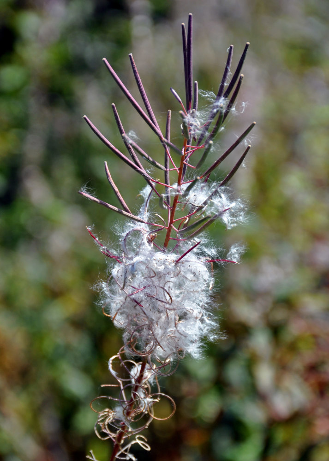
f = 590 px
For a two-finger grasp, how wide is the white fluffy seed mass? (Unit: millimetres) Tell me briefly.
77 millimetres or so.
